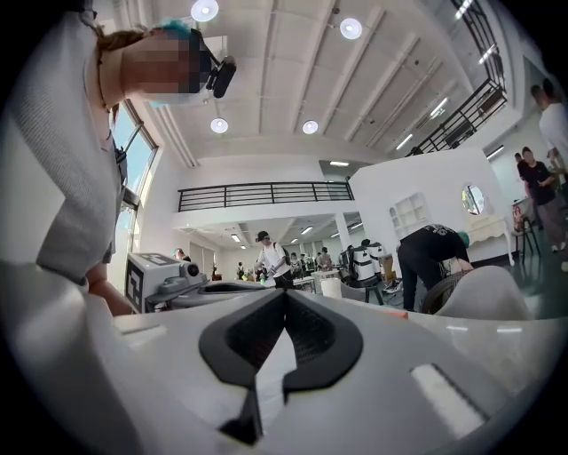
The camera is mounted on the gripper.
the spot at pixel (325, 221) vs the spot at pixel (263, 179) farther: the spot at pixel (325, 221)
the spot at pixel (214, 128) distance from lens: 10 feet
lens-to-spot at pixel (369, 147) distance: 19 feet
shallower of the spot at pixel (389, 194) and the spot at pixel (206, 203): the spot at pixel (389, 194)
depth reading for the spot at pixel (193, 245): 15 feet
